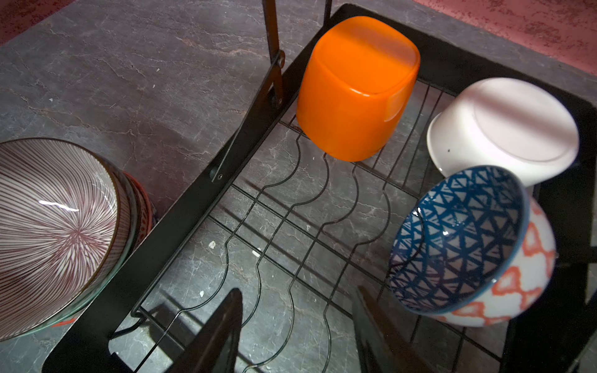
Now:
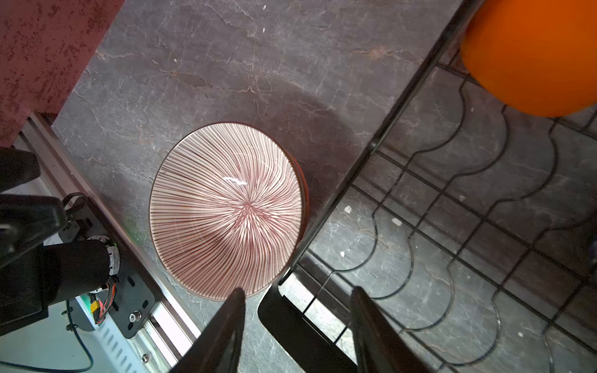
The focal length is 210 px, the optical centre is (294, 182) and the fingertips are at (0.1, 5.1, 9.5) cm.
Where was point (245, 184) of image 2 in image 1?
[76, 210]
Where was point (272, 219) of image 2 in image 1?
[104, 246]
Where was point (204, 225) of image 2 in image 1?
[4, 259]
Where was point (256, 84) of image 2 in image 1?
[137, 128]
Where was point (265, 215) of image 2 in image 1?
[96, 243]
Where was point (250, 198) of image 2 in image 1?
[81, 226]
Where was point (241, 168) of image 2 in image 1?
[72, 192]
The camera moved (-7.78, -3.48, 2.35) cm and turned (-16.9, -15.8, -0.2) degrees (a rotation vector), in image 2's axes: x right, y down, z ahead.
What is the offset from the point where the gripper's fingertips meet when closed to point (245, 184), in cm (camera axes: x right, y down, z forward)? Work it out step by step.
In image 1: (76, 210)
Lens distortion: small
Without the rotation = (76, 210) rotated by (16.9, 15.8, 0.2) degrees = (171, 147)
Disparity in x = 171 - 245 = -74 px
Pixels from centre = 171 - 294 = -123 px
Depth = (focal length * move right - pixels from centre * move ahead) / disparity = (210 * (-7.78) - (-123) * 2.35) / (-74) = (-1633.8 - (-289.05)) / (-74) = -1344.75 / (-74) = 18.2 cm
Right of the camera = (x - centre x) * depth / focal length = (245 - 294) * 18.2 / 210 = -4.2 cm
Down from the camera = (y - centre y) * depth / focal length = (184 - 182) * 18.2 / 210 = 0.2 cm
From the fingertips = (right, down, depth) - fingertips = (-4.2, 0.2, 18.2) - (0.1, 5.1, 9.5) = (-4.3, -4.9, 8.7) cm
Between the fingers? no
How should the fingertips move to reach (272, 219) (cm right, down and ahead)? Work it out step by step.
In image 1: (104, 246)
Lens distortion: small
Without the rotation = (104, 246) rotated by (16.9, 15.8, 0.2) degrees = (195, 176)
Disparity in x = 195 - 272 = -77 px
Pixels from centre = 195 - 294 = -99 px
Depth = (focal length * move right - pixels from centre * move ahead) / disparity = (210 * (-7.78) - (-99) * 2.35) / (-77) = (-1633.8 - (-232.65)) / (-77) = -1401.15 / (-77) = 18.2 cm
Right of the camera ~ -1.9 cm
Down from the camera ~ 3.0 cm
From the fingertips = (right, down, depth) - fingertips = (-1.9, 3.0, 18.2) - (0.1, 5.1, 9.5) = (-2.0, -2.1, 8.7) cm
Between the fingers? no
